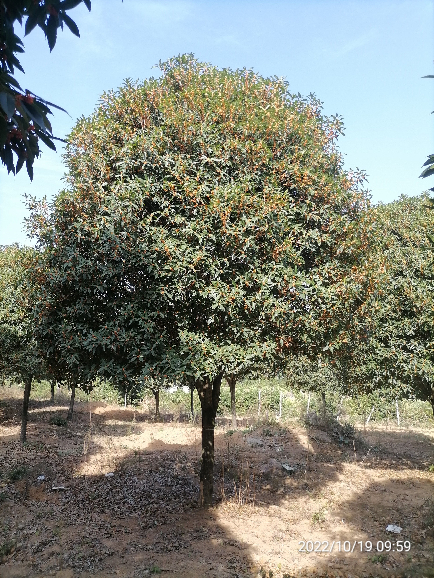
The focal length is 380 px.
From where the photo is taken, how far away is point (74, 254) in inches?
253

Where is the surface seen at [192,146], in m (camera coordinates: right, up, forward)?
(-0.45, 2.64, 7.00)

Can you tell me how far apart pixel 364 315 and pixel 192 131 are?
16.3ft

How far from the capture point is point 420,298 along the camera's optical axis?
36.5 ft

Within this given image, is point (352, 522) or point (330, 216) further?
point (352, 522)

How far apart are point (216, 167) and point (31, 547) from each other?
7.42m

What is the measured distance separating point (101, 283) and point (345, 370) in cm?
908

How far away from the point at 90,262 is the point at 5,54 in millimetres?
3817

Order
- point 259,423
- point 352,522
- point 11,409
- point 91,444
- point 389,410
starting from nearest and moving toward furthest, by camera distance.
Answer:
point 352,522 < point 91,444 < point 259,423 < point 11,409 < point 389,410

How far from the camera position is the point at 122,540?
7.03 m

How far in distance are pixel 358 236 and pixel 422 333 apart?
19.4ft

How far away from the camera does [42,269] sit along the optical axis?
23.5 ft

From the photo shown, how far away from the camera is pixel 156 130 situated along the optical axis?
22.4ft

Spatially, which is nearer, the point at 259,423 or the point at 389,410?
the point at 259,423

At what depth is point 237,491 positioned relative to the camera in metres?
10.1

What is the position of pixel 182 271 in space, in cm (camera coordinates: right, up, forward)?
(-55, 28, 613)

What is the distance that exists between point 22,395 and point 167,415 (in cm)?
1173

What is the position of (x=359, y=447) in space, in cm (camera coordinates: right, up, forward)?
(643, -716, 1709)

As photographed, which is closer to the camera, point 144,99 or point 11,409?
point 144,99

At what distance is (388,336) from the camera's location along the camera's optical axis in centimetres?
1161

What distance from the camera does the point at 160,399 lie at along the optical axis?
1344 inches

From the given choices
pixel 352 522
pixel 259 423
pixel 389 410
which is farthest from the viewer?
pixel 389 410

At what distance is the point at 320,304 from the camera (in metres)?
6.62
